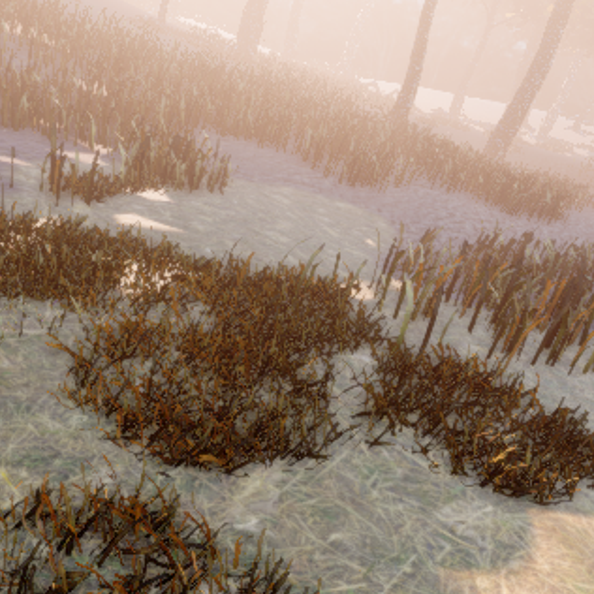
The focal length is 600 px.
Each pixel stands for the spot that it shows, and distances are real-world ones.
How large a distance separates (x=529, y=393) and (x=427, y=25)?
2941 cm

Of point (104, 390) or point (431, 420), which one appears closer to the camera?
point (104, 390)

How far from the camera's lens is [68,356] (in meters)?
5.88

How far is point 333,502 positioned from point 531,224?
22.3 metres

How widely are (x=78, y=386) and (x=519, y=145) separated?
54.7 meters

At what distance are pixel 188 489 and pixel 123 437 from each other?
0.72 metres

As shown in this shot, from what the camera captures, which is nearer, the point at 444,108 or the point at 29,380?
the point at 29,380

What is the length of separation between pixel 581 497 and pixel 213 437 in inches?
144

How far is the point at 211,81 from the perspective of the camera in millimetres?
26529

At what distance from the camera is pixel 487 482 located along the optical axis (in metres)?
5.34

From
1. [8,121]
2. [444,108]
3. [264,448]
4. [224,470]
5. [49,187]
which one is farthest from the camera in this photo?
[444,108]

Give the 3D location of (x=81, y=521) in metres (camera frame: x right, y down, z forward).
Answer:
(-1.49, 1.56, 3.86)

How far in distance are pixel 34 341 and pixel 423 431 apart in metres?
4.12

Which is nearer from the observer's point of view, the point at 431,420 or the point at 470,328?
the point at 431,420

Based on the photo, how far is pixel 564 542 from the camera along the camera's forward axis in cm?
509

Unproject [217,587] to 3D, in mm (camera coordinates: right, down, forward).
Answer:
(-516, 1875, 3616)

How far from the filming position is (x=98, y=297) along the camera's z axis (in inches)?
289

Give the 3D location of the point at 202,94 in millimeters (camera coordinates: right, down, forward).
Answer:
(-3615, -7218, 23067)

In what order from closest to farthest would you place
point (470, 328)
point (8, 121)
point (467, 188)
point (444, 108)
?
point (470, 328), point (8, 121), point (467, 188), point (444, 108)

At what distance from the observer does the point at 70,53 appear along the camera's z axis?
71.4ft

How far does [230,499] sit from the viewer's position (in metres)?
4.45

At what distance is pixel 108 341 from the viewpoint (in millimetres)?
5935

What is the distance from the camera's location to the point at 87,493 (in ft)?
12.0
